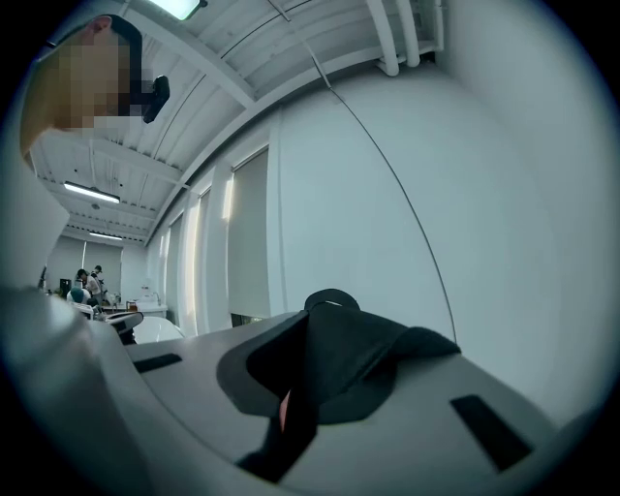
- How much farther away does the point at <262, 265> sit than the point at <348, 274>?
- 19.3 inches.
- Depth-wise, how much farther is the point at <197, 145> than the point at <279, 254>?
- 26.8 inches.
- From the camera's point of view, is the point at <415, 212> more than 30 inches away? Return a boolean.
- False
- The point at <260, 267> or the point at <335, 147>, farther from camera?
- The point at <260, 267>.
